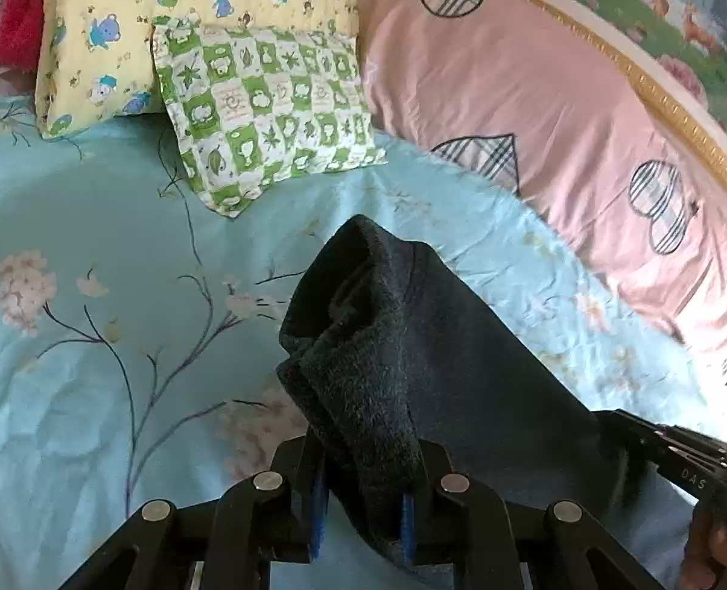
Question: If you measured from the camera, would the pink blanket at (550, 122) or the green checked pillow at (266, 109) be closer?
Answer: the green checked pillow

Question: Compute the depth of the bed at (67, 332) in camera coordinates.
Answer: roughly 170 mm

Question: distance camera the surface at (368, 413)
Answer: roughly 89 mm

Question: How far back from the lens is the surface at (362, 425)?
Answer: roughly 88 mm

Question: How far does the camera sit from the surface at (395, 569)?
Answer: roughly 160 mm

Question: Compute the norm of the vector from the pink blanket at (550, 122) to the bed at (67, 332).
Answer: roughly 685 mm

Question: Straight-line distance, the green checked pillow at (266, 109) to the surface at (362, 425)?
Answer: roughly 368 mm

